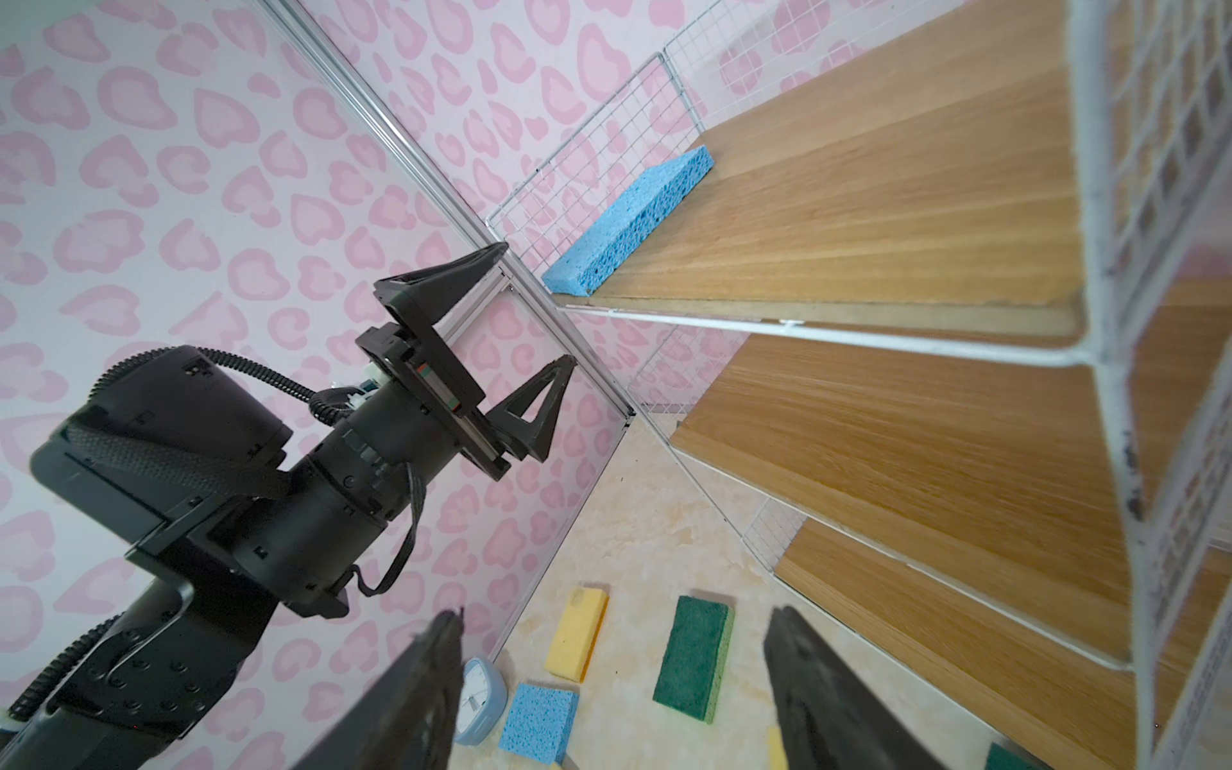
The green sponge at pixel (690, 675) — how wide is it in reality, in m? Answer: roughly 0.072 m
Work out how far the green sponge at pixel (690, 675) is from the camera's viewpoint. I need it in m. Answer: That's 0.488 m.
